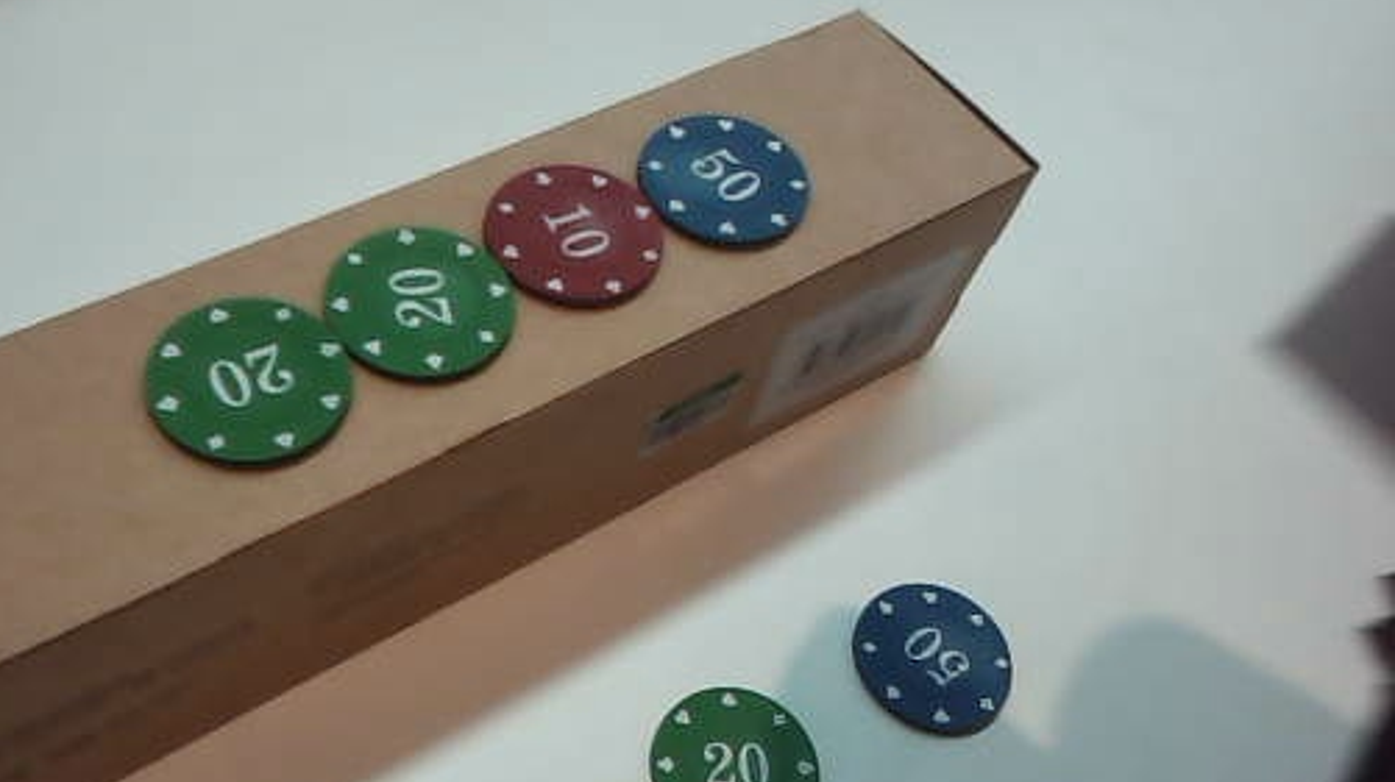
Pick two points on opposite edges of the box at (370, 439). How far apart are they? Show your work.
Physical size ≈ 8.8 cm
Edge pixels: (290, 231), (435, 607)
Size in the image = √((435 - 290)² + (607 - 231)²) = 403 px
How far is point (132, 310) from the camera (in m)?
0.246
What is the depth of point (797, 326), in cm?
29.0
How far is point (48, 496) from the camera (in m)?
0.224
